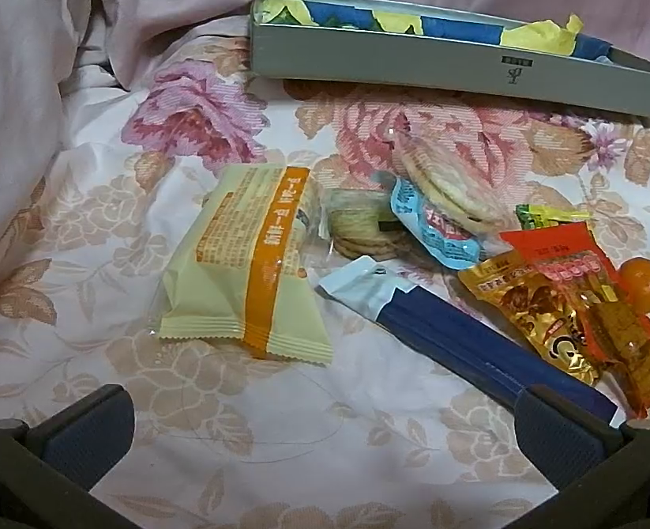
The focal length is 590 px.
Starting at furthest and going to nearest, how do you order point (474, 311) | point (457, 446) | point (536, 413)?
point (474, 311) > point (457, 446) > point (536, 413)

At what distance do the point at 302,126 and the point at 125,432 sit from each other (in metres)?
0.312

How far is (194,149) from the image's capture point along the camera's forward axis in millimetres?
381

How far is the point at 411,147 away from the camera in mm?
380

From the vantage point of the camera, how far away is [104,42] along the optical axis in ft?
1.512

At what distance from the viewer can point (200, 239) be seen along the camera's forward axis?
0.262m

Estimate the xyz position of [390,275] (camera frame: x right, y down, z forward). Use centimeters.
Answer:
(3.6, 0.6, 32.6)

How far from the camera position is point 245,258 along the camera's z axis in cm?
25.6

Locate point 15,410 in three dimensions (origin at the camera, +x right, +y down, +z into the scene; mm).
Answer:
(-123, 59, 208)

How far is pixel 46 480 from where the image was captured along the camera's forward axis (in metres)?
0.074

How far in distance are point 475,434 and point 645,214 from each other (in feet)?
0.907

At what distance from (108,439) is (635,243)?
0.390 metres

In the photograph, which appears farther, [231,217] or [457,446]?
[231,217]

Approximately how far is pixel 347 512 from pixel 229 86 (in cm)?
30.2

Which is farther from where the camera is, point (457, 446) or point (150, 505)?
point (457, 446)

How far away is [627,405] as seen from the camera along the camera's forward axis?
0.878ft

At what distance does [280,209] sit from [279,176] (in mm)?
38

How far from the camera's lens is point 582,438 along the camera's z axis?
10.2 cm

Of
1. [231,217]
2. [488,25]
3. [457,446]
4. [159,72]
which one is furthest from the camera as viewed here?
[488,25]

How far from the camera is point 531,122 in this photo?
0.408 metres

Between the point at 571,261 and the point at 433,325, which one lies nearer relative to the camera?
the point at 433,325

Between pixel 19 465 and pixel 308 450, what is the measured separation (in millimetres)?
164

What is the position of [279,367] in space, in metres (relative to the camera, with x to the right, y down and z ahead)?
(-0.020, 0.046, 0.262)
